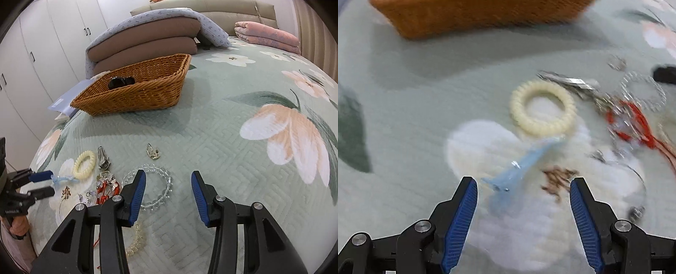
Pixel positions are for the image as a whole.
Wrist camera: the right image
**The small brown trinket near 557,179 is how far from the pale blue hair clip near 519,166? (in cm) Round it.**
3cm

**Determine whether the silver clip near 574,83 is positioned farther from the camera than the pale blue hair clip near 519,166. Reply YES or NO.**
YES

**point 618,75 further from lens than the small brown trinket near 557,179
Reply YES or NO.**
YES

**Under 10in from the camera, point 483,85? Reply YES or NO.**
YES

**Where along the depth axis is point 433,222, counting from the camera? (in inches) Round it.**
3in

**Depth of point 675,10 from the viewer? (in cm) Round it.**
48cm

